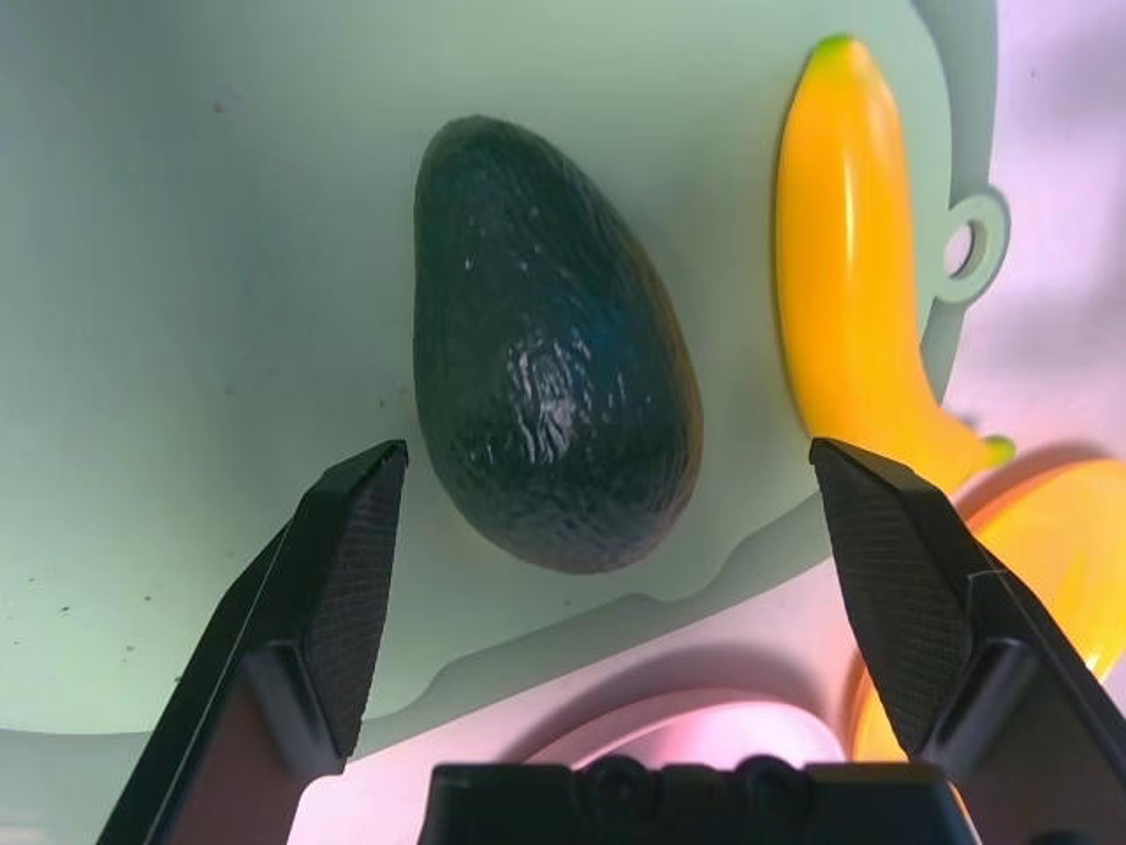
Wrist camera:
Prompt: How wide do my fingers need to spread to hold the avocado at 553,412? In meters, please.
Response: 0.056m wide.

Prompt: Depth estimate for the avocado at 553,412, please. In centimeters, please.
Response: About 12.8cm.

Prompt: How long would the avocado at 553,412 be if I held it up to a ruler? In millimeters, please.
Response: I'd put the avocado at 553,412 at 88mm.

